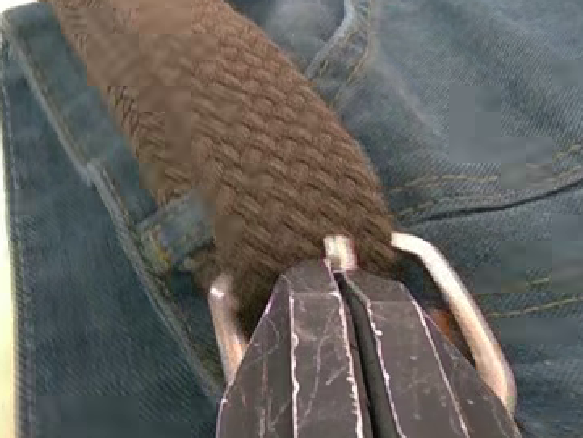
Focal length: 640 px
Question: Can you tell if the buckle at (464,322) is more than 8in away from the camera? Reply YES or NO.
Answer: NO

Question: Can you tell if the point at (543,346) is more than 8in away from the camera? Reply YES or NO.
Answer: NO

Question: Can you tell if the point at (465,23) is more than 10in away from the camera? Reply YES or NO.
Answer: NO

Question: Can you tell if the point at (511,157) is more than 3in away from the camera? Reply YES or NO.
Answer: YES

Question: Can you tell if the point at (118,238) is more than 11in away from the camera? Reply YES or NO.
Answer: NO

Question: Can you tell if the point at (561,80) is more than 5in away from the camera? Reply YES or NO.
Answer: YES

